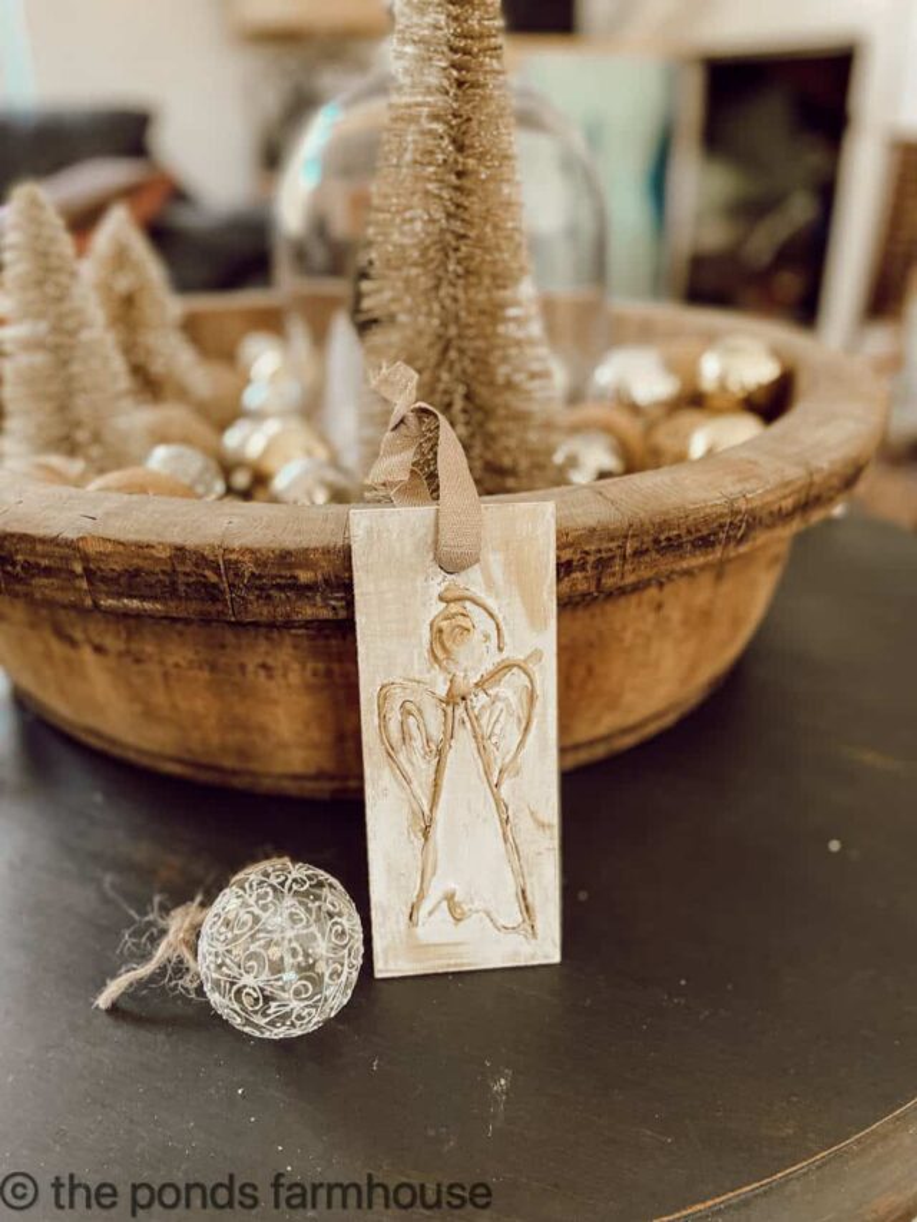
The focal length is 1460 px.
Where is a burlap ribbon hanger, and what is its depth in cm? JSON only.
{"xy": [413, 479], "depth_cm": 42.7}
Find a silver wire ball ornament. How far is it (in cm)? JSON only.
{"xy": [280, 950], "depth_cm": 40.5}
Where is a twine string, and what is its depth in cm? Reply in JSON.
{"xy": [162, 954], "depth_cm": 43.8}
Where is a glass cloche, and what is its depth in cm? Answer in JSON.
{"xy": [548, 212], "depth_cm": 76.0}
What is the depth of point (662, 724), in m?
0.552
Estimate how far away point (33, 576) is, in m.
0.428
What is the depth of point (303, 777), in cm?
50.2
